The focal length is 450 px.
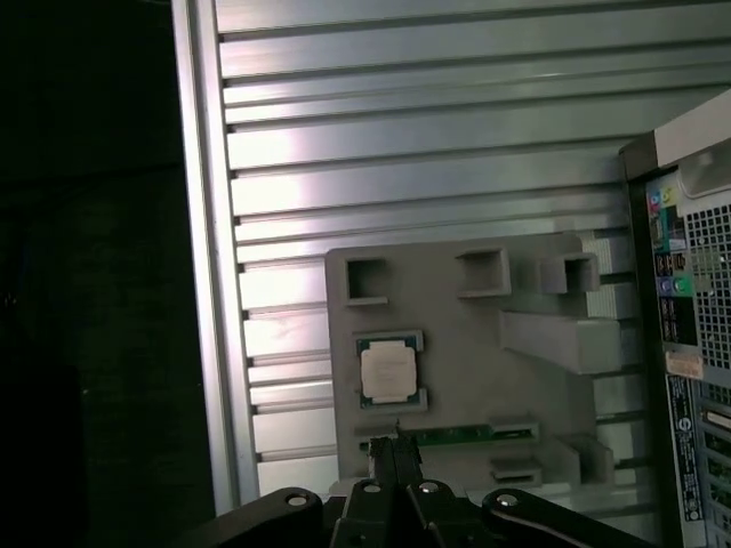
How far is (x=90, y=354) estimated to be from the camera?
1.193 m

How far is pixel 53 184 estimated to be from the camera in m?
1.182

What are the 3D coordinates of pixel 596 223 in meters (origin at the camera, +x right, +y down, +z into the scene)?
(0.201, -0.049, 0.388)

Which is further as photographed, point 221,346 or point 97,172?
point 97,172

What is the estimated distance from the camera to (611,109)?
0.390 metres

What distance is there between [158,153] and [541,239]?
111.8 centimetres

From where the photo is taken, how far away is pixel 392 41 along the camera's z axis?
0.388m

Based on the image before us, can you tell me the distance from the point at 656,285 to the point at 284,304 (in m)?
0.308

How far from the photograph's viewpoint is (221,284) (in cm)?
38.2

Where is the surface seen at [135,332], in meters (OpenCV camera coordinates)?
(-0.607, 0.140, 1.194)

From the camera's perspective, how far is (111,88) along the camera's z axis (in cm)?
120.1

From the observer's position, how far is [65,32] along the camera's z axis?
1.206 m

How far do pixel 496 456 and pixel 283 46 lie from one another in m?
0.391

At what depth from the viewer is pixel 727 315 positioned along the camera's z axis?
30.3cm

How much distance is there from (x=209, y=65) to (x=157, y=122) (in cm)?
94.9

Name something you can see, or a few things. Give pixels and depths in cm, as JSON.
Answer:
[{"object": "cpu", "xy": [388, 370], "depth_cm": 35.9}, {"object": "narrow green strip", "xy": [457, 434], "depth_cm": 36.3}]

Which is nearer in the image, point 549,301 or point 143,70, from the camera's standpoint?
point 549,301

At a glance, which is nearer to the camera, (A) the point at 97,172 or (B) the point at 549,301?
(B) the point at 549,301
